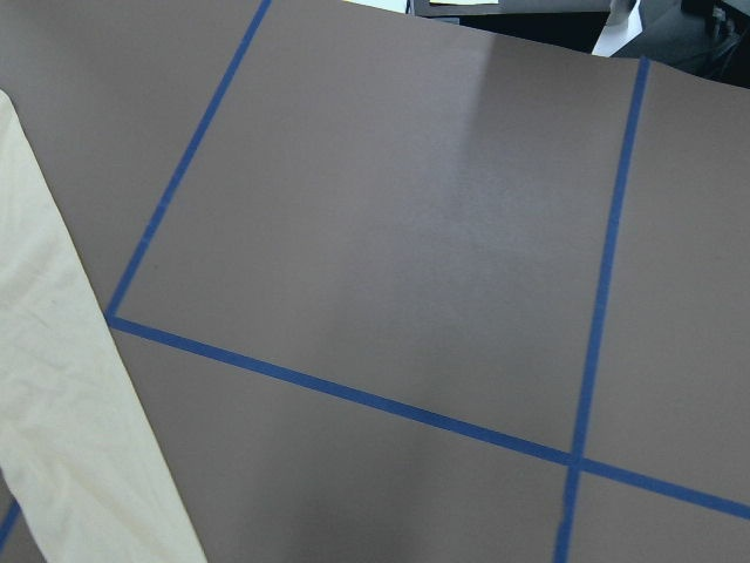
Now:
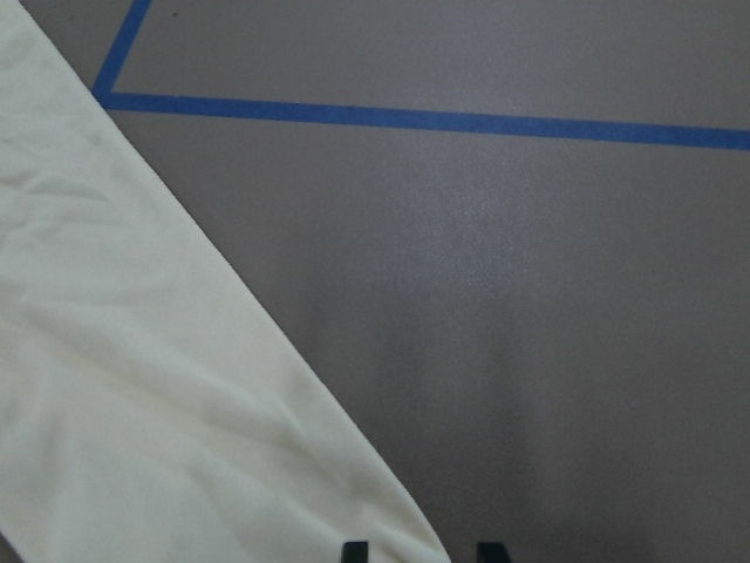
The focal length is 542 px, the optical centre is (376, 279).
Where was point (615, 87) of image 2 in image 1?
[370, 367]
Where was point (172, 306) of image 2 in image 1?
[124, 454]
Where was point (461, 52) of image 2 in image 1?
[300, 326]
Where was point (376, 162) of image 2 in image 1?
[237, 390]
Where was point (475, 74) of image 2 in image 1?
[302, 343]
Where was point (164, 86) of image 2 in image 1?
[141, 317]
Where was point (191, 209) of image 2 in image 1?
[142, 400]
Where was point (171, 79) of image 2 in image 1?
[146, 313]
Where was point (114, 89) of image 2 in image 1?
[117, 315]
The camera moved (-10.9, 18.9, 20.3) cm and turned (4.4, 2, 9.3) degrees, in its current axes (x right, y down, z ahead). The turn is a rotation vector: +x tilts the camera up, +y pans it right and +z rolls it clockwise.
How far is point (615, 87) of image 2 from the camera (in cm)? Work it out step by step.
In image 1: (370, 367)
Lens distortion: small
With the camera's turn undone = (370, 367) rotated by (-4.4, -2, -9.3) degrees = (369, 412)
Shift in y = 412 - 87 = 325 px
Pixels from centre = 412 - 279 = 133 px
Depth = (focal length × move down - pixels from centre × move ahead) / shift = (542 × 18.9 - 133 × 20.3) / 325 = (10243.8 - 2699.9) / 325 = 7543.9 / 325 = 23.2 cm
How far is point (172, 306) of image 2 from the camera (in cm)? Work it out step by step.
In image 1: (124, 454)
Lens distortion: small
With the camera's turn undone = (124, 454) rotated by (-4.4, -2, -9.3) degrees = (129, 547)
Shift in y = 547 - 306 = 241 px
Pixels from centre = 547 - 279 = 268 px
Depth = (focal length × move down - pixels from centre × move ahead) / shift = (542 × 18.9 - 268 × 20.3) / 241 = (10243.8 - 5440.4) / 241 = 4803.4 / 241 = 19.9 cm
